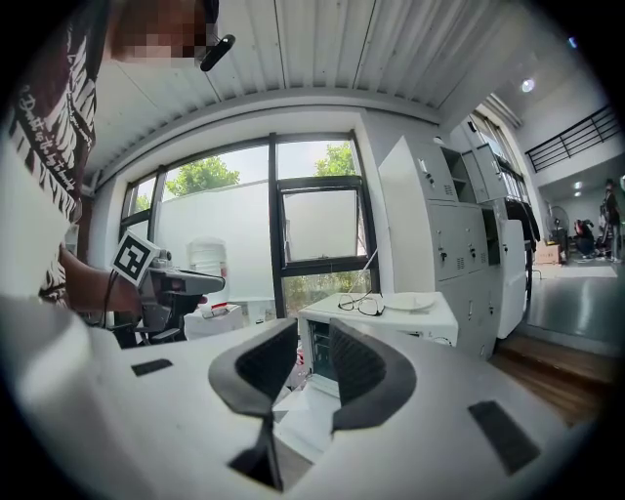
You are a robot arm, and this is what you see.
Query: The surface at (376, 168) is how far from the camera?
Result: The surface at (376, 168) sits about 1.122 meters away.
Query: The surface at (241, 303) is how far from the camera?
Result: The surface at (241, 303) sits about 1.327 meters away.
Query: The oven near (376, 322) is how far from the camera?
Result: The oven near (376, 322) sits about 0.297 meters away.
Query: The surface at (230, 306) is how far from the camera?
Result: The surface at (230, 306) sits about 0.937 meters away.
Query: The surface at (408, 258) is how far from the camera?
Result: The surface at (408, 258) sits about 0.855 meters away.
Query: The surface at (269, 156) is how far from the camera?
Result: The surface at (269, 156) sits about 1.364 meters away.
